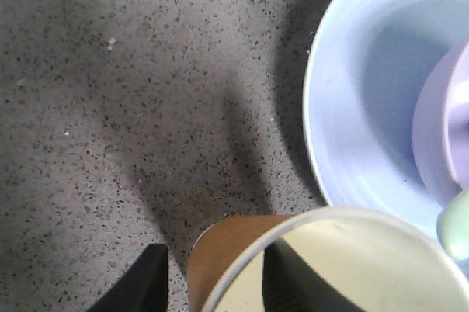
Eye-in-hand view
### Tell me whether the bowl @ [442, 112] sits left of the fingers. Reply YES or NO.
NO

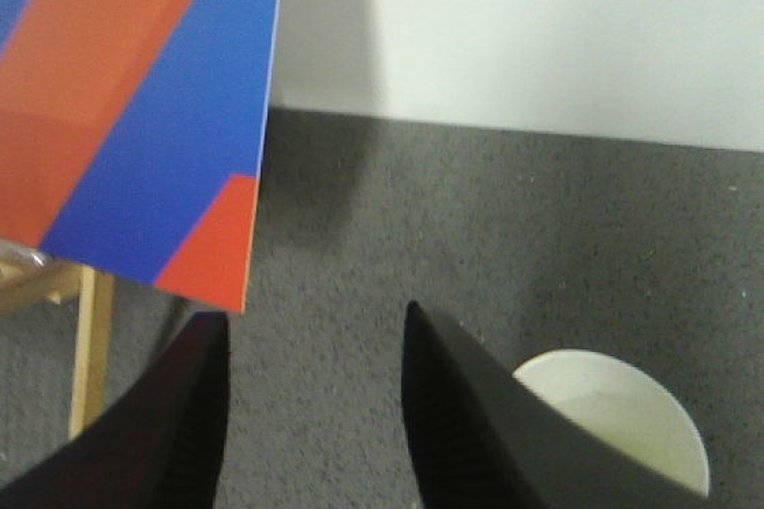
### Tell me whether the cup sits left of the fingers. Reply YES or NO.
NO

